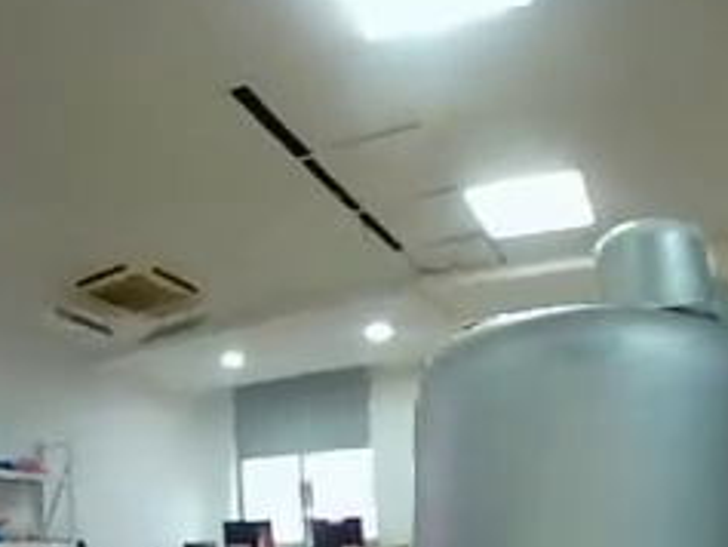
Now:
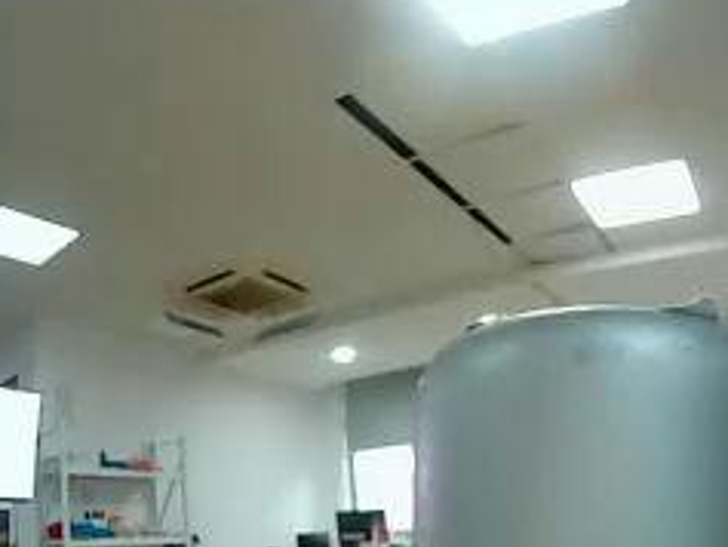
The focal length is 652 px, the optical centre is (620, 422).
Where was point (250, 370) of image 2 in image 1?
[138, 372]
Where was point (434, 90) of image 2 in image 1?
[332, 86]
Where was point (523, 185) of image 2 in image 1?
[416, 190]
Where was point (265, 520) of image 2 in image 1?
[150, 529]
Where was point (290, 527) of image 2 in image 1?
[176, 536]
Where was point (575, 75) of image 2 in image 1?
[475, 77]
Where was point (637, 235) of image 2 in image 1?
[529, 246]
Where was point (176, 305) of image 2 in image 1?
[67, 300]
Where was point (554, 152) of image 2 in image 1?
[449, 156]
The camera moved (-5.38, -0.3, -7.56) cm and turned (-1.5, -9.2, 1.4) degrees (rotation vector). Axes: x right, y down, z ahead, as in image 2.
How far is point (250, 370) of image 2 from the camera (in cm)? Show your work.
Same point in image 1: (138, 372)
Lens distortion: too large to triangulate
Depth ≈ 502.8 cm
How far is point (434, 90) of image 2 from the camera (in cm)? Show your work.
Same point in image 1: (332, 86)
Lens distortion: too large to triangulate
Depth ≈ 226.5 cm
